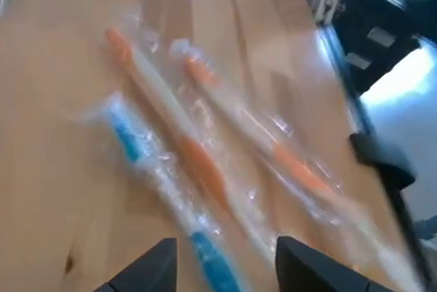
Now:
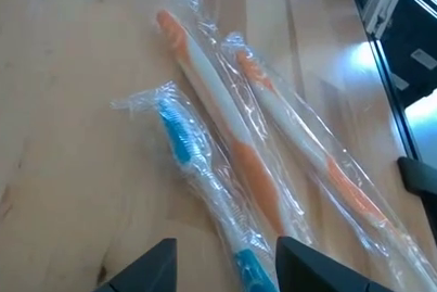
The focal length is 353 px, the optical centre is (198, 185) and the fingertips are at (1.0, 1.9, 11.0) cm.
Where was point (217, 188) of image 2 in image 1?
[168, 180]
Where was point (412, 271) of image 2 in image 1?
[361, 235]
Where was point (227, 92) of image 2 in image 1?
[172, 95]
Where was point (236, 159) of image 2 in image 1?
[185, 152]
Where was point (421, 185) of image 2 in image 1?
[373, 157]
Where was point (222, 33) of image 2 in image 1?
[166, 42]
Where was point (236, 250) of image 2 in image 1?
[190, 233]
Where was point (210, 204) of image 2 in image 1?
[163, 195]
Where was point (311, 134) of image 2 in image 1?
[258, 122]
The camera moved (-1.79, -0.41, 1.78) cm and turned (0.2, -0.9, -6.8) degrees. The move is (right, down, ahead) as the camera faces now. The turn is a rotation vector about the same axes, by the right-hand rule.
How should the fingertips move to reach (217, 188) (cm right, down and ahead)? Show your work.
In image 1: (168, 180)
Lens distortion: small
With the camera's turn undone = (168, 180) rotated by (-0.2, 0.9, 6.8) degrees = (174, 178)
Parallax in x = 174 − 217 = -43 px
Pixels from centre = 174 − 198 = -24 px
Depth = (focal length × move right − pixels from centre × move ahead) / parallax = (353 × (-1.79) − (-24) × 1.78) / (-43) = (-631.87 − (-42.72)) / (-43) = -589.15 / (-43) = 13.7 cm
Right of the camera = (x − centre x) × depth / focal length = (217 − 198) × 13.7 / 353 = 0.7 cm
Down from the camera = (y − centre y) × depth / focal length = (188 − 185) × 13.7 / 353 = 0.1 cm
Offset = (right, down, depth) − fingertips = (0.7, 0.1, 13.7) − (1.0, 1.9, 11.0) = (-0.3, -1.8, 2.7) cm
Between the fingers? no
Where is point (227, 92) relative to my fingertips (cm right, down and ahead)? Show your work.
In image 1: (172, 95)
Lens distortion: small
With the camera's turn undone = (172, 95) rotated by (-0.2, 0.9, 6.8) degrees = (188, 94)
Parallax in x = 188 − 227 = -39 px
Pixels from centre = 188 − 198 = -10 px
Depth = (focal length × move right − pixels from centre × move ahead) / parallax = (353 × (-1.79) − (-10) × 1.78) / (-39) = (-631.87 − (-17.8)) / (-39) = -614.07 / (-39) = 15.7 cm
Right of the camera = (x − centre x) × depth / focal length = (227 − 198) × 15.7 / 353 = 1.3 cm
Down from the camera = (y − centre y) × depth / focal length = (92 − 185) × 15.7 / 353 = -4.1 cm
Offset = (right, down, depth) − fingertips = (1.3, -4.1, 15.7) − (1.0, 1.9, 11.0) = (0.3, -6.0, 4.7) cm
Between the fingers? no
